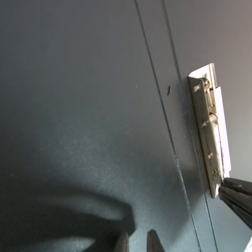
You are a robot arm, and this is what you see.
Q1. In the wrist camera image, does the gripper need to move up or down to point straight at the clip at 211,133?
A1. up

Q2. lateral offset of the clip at 211,133 from the gripper fingers (inches)? Round it.
A2. right 2 inches

Q3. How far does the camera sit from the clip at 211,133 (inches)? Round it.
A3. approx. 5 inches

